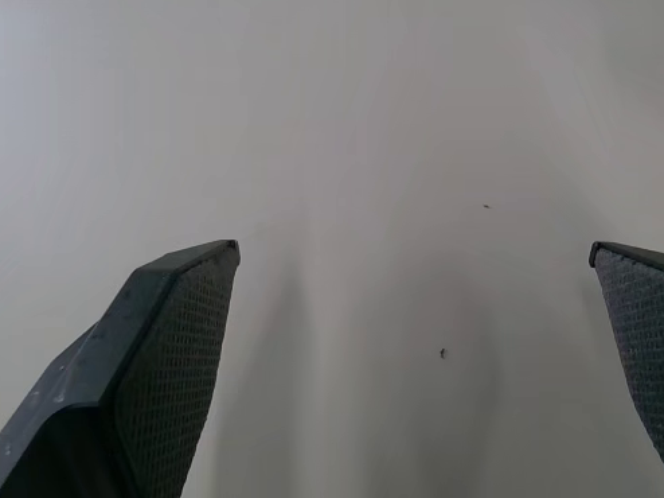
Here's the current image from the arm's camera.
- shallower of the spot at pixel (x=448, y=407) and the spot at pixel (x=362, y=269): the spot at pixel (x=448, y=407)
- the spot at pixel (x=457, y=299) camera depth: 5 inches
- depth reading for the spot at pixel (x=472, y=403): 4 inches
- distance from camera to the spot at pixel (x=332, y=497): 4 inches
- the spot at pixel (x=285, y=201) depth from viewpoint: 6 inches
